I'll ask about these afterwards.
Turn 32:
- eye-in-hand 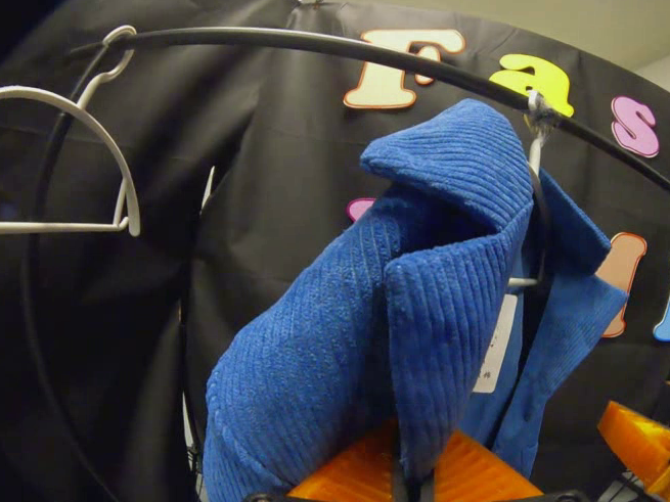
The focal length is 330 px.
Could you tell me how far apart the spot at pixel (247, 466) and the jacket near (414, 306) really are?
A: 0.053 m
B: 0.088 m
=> B: 0.088 m
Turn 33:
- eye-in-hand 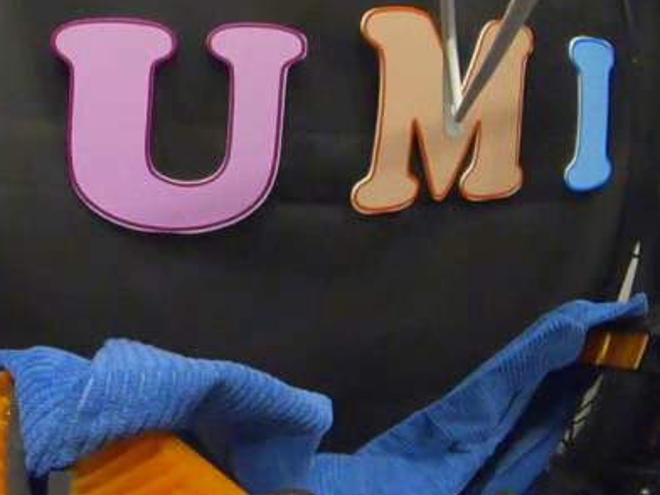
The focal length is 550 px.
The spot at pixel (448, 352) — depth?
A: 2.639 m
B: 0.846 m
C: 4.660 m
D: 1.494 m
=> B: 0.846 m
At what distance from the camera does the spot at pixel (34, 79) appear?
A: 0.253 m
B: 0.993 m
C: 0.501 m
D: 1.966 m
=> C: 0.501 m
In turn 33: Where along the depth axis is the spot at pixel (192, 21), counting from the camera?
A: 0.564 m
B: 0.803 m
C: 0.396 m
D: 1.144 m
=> A: 0.564 m
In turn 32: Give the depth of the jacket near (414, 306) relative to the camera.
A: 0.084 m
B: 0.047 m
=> A: 0.084 m
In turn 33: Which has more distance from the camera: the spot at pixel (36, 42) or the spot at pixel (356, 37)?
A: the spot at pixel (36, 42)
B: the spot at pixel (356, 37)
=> B: the spot at pixel (356, 37)
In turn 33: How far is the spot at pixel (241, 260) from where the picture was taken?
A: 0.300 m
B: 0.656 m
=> B: 0.656 m
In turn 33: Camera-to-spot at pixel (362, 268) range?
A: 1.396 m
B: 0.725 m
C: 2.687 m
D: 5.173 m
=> B: 0.725 m
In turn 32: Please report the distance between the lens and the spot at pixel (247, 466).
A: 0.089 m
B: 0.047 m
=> A: 0.089 m
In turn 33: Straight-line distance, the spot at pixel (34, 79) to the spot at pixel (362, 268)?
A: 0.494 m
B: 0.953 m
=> A: 0.494 m
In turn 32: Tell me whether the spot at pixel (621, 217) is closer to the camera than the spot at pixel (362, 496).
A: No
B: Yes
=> A: No
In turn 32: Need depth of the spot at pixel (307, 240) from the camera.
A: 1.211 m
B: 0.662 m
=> B: 0.662 m
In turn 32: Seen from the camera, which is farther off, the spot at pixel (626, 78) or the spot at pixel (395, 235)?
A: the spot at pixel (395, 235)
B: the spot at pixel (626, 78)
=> B: the spot at pixel (626, 78)
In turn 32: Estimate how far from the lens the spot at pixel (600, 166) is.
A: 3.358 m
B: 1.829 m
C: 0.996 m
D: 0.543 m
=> D: 0.543 m
